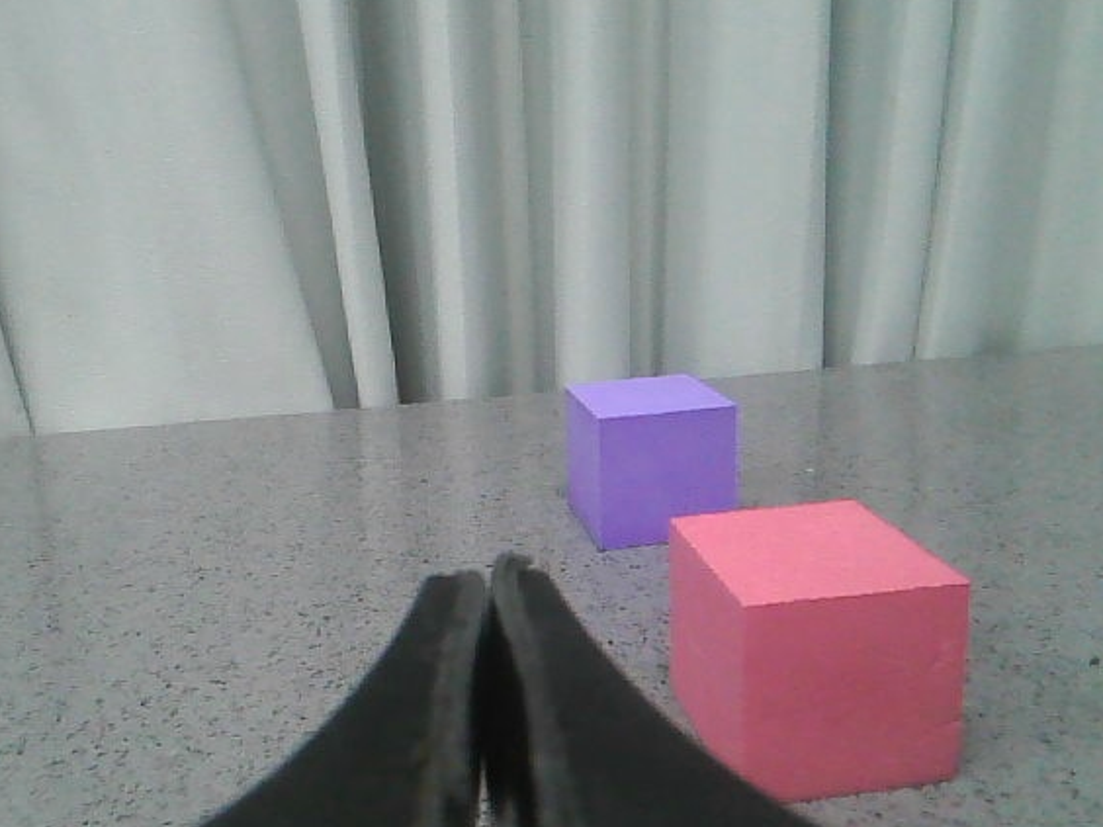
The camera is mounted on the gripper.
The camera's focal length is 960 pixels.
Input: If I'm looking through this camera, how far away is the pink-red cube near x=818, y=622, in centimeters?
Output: 23.9 centimeters
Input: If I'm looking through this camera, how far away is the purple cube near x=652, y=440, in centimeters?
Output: 40.0 centimeters
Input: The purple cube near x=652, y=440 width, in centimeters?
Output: 7.4 centimeters
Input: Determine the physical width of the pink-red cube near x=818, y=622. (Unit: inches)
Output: 3.2 inches
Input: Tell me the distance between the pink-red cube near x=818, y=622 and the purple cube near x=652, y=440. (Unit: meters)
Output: 0.166 meters
